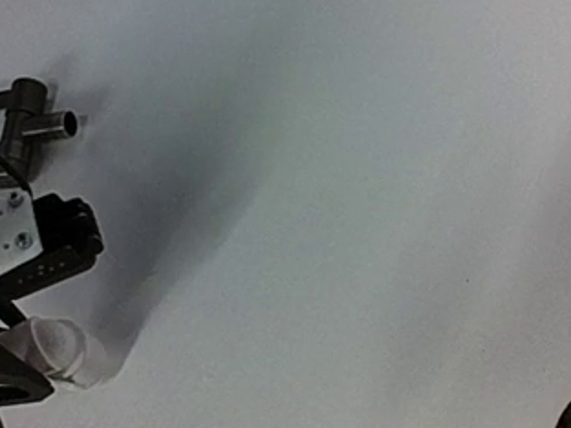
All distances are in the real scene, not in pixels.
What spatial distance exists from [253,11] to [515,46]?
0.201 meters

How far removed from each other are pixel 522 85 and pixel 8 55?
426 millimetres

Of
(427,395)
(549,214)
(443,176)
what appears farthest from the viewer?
(443,176)

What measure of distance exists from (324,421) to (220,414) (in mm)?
61

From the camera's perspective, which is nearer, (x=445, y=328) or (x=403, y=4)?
(x=445, y=328)

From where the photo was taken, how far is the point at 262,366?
36.7cm

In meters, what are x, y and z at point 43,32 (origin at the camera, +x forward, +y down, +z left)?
(0.512, -0.156, 0.216)

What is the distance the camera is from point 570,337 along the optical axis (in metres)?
0.336

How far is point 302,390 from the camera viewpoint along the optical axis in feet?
1.175

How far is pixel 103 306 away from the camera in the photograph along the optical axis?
1.317 ft

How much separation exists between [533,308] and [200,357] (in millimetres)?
199

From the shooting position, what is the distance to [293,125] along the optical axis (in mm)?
425

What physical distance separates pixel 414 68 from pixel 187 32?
18.0 cm

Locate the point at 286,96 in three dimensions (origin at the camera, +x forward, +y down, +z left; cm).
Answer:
(43.5, -8.2, -0.1)

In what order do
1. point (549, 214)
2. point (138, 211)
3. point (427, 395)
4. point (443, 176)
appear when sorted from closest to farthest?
point (427, 395) < point (549, 214) < point (443, 176) < point (138, 211)

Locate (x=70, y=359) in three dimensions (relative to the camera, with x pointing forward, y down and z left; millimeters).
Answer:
(351, 88, 125)

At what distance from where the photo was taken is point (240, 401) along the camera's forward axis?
36.2 cm

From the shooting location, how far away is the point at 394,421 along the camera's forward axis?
34.1cm

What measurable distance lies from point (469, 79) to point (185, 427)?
0.954 feet

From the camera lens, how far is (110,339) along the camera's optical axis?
15.42 inches

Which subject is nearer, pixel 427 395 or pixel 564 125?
pixel 427 395

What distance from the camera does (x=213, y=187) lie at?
1.373 feet

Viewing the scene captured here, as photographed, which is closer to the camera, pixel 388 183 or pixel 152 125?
pixel 388 183
